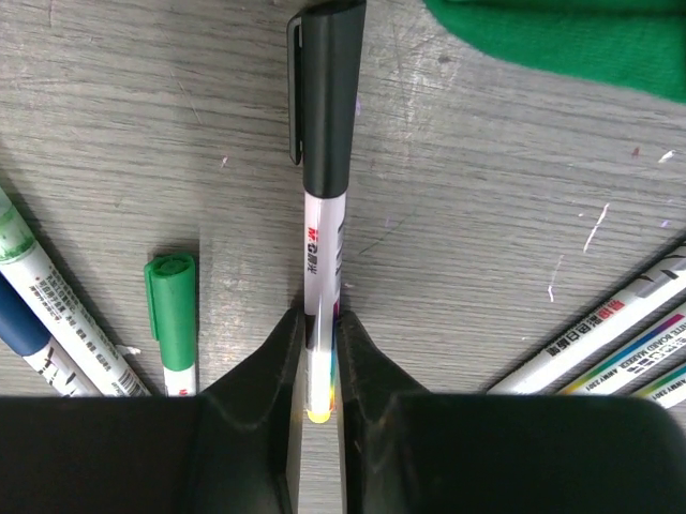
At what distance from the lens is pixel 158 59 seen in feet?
0.314

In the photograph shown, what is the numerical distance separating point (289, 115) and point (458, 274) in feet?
0.236

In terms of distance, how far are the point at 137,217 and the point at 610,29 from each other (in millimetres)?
109

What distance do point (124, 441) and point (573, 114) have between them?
0.117m

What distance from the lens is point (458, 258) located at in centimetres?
13.9

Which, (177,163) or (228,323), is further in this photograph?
(228,323)

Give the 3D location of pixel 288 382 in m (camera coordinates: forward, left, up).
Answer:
(0.088, 0.010, -0.024)

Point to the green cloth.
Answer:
(619, 38)

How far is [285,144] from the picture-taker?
111 millimetres

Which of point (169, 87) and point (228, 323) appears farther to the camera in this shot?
point (228, 323)

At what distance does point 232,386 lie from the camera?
3.26 inches

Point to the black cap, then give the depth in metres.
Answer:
(327, 96), 0.093 metres

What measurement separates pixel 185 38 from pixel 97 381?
111 millimetres

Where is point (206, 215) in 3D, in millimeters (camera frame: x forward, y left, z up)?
(121, 36, 11)

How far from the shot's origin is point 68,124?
102 mm

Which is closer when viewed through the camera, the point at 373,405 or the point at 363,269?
the point at 373,405

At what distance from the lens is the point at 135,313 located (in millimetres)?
142

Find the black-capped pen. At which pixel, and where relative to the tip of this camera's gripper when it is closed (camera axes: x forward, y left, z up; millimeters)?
(322,230), offset (-33, -3, 26)

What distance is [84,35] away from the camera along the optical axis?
91 millimetres

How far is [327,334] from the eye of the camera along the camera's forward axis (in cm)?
14.1
